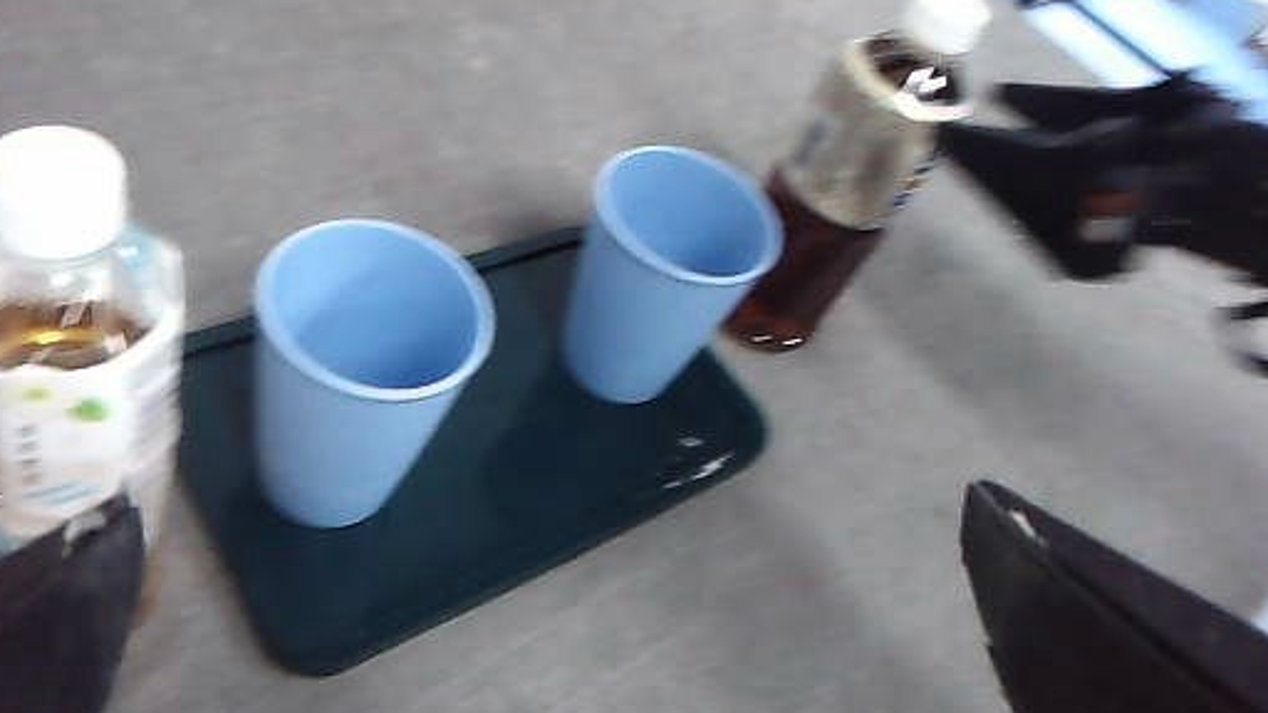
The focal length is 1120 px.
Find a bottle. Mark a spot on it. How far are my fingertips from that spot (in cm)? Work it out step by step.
Where the fingertips would meet: at (565, 521), depth ≈ 12.3 cm
Bottle: at (865, 152), depth ≈ 49.8 cm
Forward = object depth − fingertip depth = 49.8 − 12.3 = 37.5 cm
Right of the fingertips ≈ 13.6 cm
Down from the fingertips ≈ -7.4 cm
Straight-line distance = √(forward² + right² + down²) = √(37.5² + 13.6² + (-7.4)²) = 40.6 cm
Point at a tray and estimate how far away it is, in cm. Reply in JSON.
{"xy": [533, 471], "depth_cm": 50.2}
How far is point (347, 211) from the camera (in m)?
0.585
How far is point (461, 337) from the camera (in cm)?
41.6
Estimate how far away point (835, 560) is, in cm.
52.0
